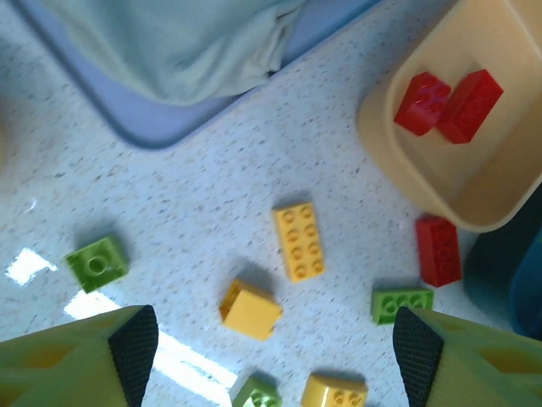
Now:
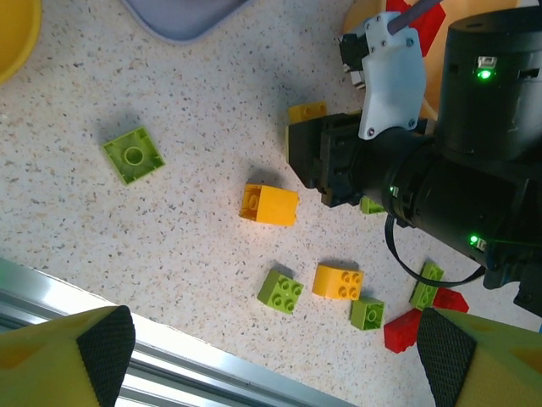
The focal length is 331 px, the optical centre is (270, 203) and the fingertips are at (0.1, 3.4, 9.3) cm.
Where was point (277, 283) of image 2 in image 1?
[249, 398]
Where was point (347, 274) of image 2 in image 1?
[341, 394]
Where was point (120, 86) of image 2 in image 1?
[99, 192]
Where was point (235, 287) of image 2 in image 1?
[206, 391]
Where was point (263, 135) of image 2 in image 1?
[251, 234]
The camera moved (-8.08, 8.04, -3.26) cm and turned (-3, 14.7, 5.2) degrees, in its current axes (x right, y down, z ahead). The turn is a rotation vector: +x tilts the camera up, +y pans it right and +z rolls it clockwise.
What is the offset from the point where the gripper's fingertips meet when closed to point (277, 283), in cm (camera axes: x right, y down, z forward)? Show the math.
Match in image 1: (249, 398)
Lens distortion: small
Without the rotation = (249, 398) rotated by (3, -14.7, -5.2) degrees = (180, 388)
Parallax in y = 388 - 283 = 105 px
Pixels from centre = 388 - 203 = 185 px
Depth = (focal length · move down - pixels from centre · move ahead) / parallax = (331 · 8.04 - 185 · (-3.26)) / 105 = (2661.24 - (-603.1)) / 105 = 3264.34 / 105 = 31.1 cm
Right of the camera = (x - centre x) · depth / focal length = (277 - 270) · 31.1 / 331 = 0.7 cm
Down from the camera = (y - centre y) · depth / focal length = (283 - 203) · 31.1 / 331 = 7.5 cm
Offset = (right, down, depth) - fingertips = (0.7, 7.5, 31.1) - (0.1, 3.4, 9.3) = (0.6, 4.1, 21.8) cm
Between the fingers? no
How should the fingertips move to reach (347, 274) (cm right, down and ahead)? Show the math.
Match in image 1: (341, 394)
Lens distortion: small
Without the rotation = (341, 394) rotated by (3, -14.7, -5.2) degrees = (270, 364)
Parallax in y = 364 - 274 = 90 px
Pixels from centre = 364 - 203 = 161 px
Depth = (focal length · move down - pixels from centre · move ahead) / parallax = (331 · 8.04 - 161 · (-3.26)) / 90 = (2661.24 - (-524.86)) / 90 = 3186.1 / 90 = 35.4 cm
Right of the camera = (x - centre x) · depth / focal length = (347 - 270) · 35.4 / 331 = 8.2 cm
Down from the camera = (y - centre y) · depth / focal length = (274 - 203) · 35.4 / 331 = 7.6 cm
Offset = (right, down, depth) - fingertips = (8.2, 7.6, 35.4) - (0.1, 3.4, 9.3) = (8.1, 4.2, 26.1) cm
Between the fingers? no
